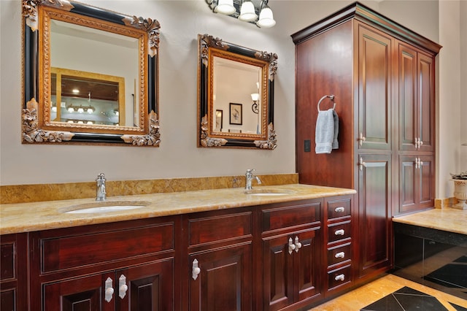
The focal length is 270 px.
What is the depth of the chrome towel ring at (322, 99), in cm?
230.9
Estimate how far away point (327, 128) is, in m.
2.203
